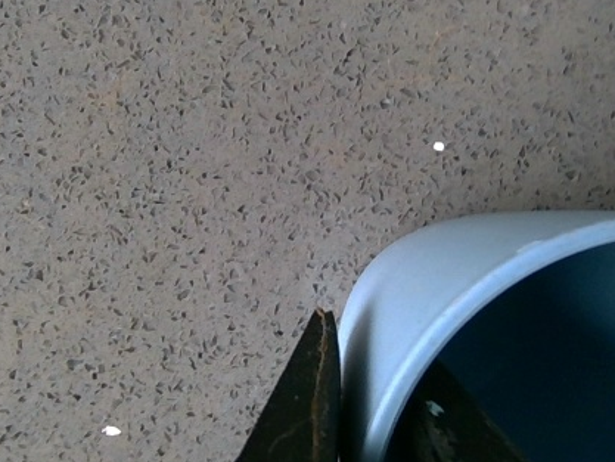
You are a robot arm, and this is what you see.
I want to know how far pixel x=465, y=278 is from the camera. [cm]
7.5 cm
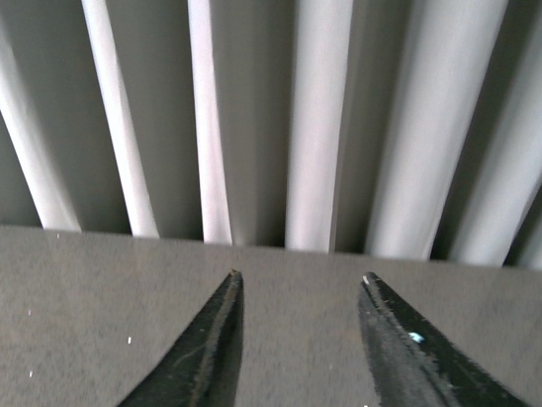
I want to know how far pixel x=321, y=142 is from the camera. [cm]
50.2 cm
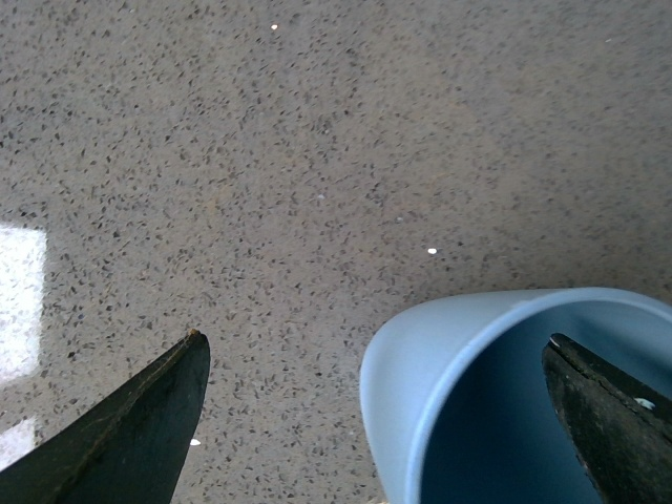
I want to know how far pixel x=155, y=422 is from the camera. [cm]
7.6 cm
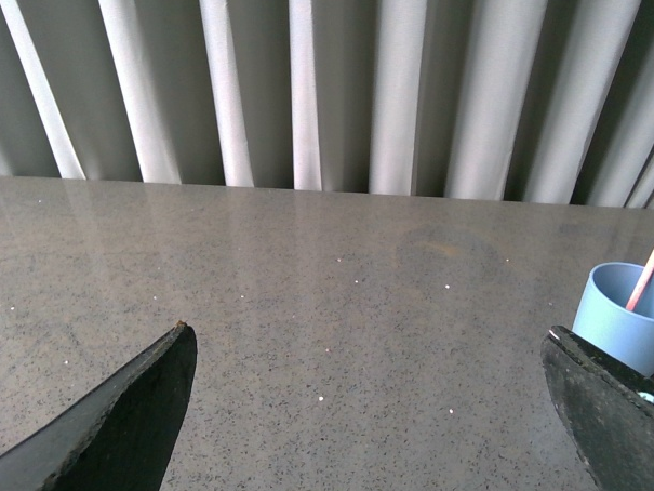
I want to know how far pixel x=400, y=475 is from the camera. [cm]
32.1 cm
